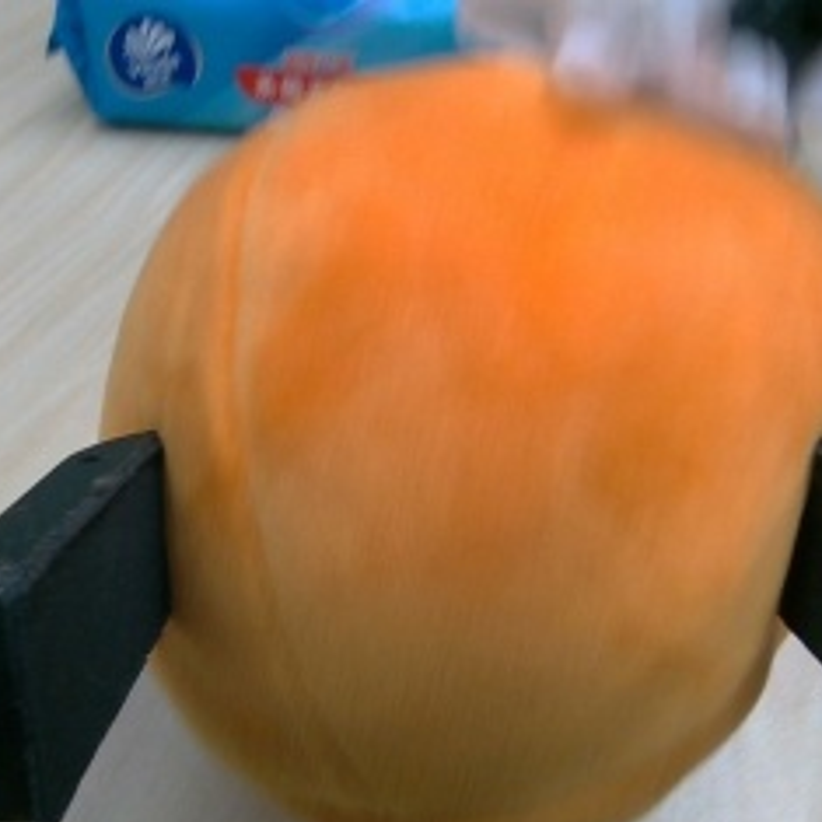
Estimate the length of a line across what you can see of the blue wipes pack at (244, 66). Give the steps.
Real size ≈ 12.4 cm
Endpoints: (71, 66), (397, 66)
Size in the image = 397 - 71 = 326 px
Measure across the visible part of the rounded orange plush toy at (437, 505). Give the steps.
Real size ≈ 9.8 cm
Endpoints: (279, 798), (652, 109)
Size in the image = sqrt((652 - 279)^2 + (798 - 109)^2) = 783 px
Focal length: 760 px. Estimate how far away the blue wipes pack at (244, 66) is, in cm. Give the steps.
Distance from the camera = focal length * real size / size in the image = 760 * 12.4 / 326 = 28.9 cm
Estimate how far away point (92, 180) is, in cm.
28.1
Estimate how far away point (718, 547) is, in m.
0.081
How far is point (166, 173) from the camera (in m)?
0.286
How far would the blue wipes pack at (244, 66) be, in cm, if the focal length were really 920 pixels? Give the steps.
Distance from the camera = focal length * real size / size in the image = 920 * 12.4 / 326 = 35.0 cm
